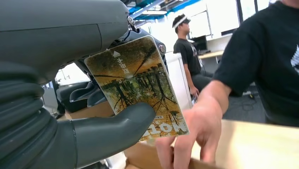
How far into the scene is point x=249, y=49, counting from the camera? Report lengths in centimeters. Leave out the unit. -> 45.9
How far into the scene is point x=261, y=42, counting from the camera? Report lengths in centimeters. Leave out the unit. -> 45.6
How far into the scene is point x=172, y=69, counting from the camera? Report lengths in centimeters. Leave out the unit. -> 48.7
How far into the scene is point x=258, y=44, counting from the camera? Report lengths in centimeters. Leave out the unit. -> 45.7
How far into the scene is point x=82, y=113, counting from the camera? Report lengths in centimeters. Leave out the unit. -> 65.8
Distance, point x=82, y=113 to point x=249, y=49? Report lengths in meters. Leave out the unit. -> 0.670
